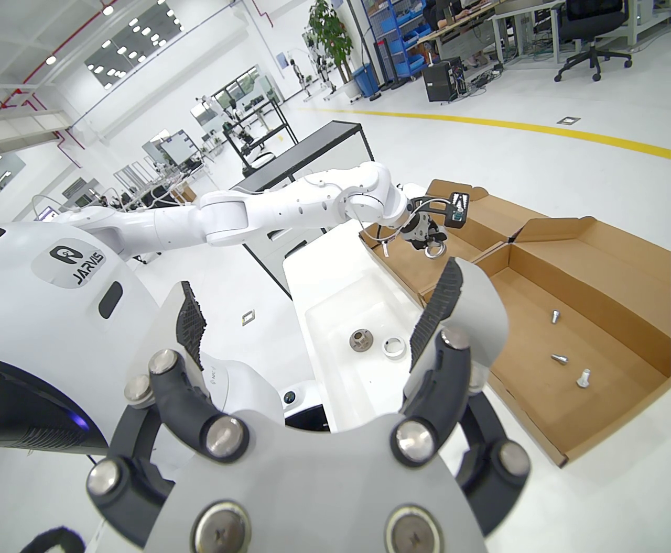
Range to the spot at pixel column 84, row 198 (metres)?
5.317 m
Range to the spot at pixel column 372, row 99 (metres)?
4.768 m
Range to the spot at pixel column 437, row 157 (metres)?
2.434 m
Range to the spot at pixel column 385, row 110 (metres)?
4.188 m
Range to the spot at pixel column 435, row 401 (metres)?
0.064 m
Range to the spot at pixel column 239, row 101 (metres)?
5.303 m
